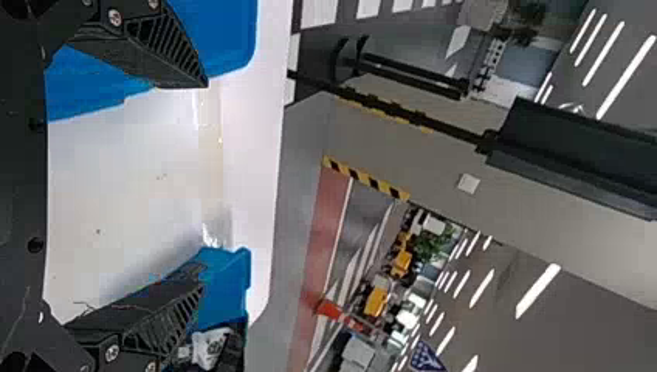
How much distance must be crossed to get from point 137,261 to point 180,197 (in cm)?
10.2

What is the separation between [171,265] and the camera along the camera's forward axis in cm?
51.7

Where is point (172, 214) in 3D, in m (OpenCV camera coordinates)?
(-0.224, 0.043, 0.479)

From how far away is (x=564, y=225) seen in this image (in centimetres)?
217.8

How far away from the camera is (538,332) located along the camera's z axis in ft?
12.305

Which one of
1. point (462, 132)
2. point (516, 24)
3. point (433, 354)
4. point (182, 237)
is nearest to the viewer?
point (182, 237)

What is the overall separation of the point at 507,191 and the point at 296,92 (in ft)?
5.121

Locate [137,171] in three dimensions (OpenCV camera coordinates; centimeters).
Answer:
(-22.9, -1.6, 39.7)

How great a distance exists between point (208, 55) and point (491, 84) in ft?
38.900

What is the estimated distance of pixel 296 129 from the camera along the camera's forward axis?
231.6cm

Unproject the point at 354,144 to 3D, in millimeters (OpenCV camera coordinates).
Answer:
(203, -323, 2720)

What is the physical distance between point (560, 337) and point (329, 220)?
2624mm

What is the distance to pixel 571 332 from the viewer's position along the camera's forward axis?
3182 mm

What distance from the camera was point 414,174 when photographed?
101.00 inches

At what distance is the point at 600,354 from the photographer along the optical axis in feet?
8.849

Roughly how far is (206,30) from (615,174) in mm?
1618

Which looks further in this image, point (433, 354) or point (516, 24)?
point (516, 24)

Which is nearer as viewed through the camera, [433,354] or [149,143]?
[149,143]

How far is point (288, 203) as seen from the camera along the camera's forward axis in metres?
2.730

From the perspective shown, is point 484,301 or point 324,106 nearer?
point 324,106

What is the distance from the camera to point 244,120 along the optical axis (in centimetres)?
53.4

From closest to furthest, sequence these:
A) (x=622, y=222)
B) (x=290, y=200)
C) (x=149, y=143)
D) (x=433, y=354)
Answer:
(x=149, y=143), (x=622, y=222), (x=290, y=200), (x=433, y=354)

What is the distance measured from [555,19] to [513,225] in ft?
32.156
